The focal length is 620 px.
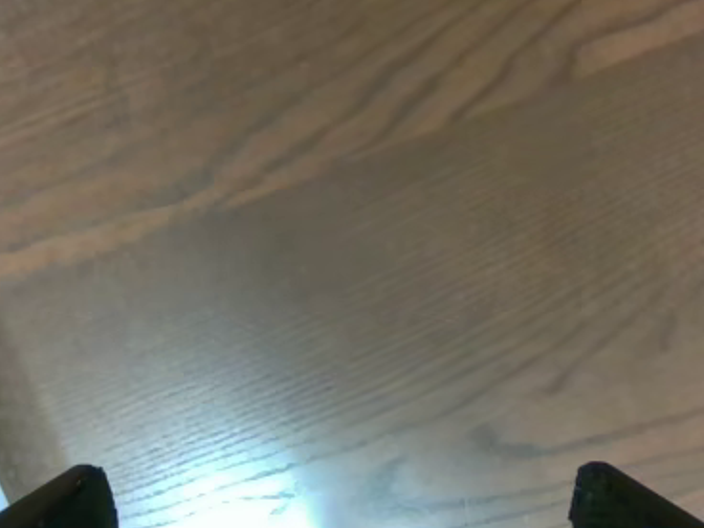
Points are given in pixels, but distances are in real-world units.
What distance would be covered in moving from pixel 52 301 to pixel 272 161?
0.501 feet

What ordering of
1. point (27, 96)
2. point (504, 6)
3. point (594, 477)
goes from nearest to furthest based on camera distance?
1. point (594, 477)
2. point (27, 96)
3. point (504, 6)

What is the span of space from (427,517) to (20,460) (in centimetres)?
25.2

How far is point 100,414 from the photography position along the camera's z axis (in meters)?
0.363

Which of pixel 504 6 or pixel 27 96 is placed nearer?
pixel 27 96

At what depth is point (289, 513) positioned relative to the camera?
379mm

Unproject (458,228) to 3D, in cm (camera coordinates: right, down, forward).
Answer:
(6.4, -2.1, 37.8)

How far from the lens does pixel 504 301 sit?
383 mm

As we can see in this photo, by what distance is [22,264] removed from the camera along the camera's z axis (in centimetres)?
35.3

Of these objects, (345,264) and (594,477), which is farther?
(345,264)

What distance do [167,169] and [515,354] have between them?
23.8cm

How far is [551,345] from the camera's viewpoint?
38.8 cm

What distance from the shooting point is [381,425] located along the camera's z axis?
1.250 ft

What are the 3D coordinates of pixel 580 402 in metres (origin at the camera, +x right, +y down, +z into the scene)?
(0.144, 0.088, 0.392)

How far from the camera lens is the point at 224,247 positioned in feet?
1.196

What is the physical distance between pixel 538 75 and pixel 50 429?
1.180 ft

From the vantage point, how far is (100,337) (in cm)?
36.1

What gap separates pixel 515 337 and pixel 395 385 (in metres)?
0.080

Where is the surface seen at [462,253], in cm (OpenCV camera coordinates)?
(6.6, -0.6, 37.9)

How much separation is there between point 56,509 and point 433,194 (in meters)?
0.320

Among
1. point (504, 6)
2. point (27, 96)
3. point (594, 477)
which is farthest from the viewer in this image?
point (504, 6)

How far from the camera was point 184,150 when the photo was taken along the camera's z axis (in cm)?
35.8
